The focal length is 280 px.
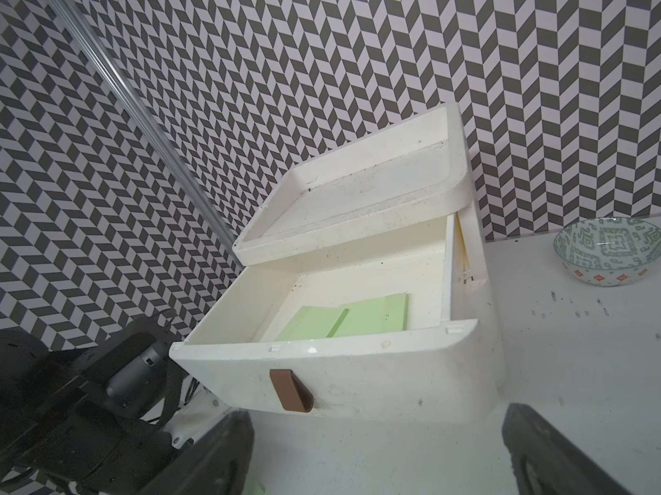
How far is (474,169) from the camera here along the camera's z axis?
507 millimetres

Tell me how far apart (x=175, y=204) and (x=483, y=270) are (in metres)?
0.80

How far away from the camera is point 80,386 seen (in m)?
0.25

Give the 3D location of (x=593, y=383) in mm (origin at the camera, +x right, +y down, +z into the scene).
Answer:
(283, 137, 271)

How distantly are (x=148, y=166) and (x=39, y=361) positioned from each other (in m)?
0.62

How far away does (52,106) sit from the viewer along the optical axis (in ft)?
2.07

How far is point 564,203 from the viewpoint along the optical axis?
1.581ft

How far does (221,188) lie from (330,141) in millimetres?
360

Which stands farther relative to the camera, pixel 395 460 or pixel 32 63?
pixel 32 63

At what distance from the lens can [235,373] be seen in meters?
0.22

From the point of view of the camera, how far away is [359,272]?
0.34m

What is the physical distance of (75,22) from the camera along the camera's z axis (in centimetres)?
64.9

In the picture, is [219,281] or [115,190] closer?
[115,190]

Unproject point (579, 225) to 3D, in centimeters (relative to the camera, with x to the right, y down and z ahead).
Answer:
(38.2, -3.2, 39.4)

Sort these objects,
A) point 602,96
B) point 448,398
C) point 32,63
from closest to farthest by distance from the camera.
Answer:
point 448,398 → point 602,96 → point 32,63

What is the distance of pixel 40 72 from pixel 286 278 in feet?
2.20

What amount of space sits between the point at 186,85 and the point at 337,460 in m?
0.73

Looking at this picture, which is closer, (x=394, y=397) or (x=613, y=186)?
(x=394, y=397)

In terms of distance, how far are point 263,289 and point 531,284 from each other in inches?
15.75

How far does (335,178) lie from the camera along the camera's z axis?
1.444 ft

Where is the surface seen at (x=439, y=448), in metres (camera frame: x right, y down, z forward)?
(0.119, 0.205, 0.289)

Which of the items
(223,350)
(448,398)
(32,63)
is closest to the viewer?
(448,398)

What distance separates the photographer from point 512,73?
1.378 feet
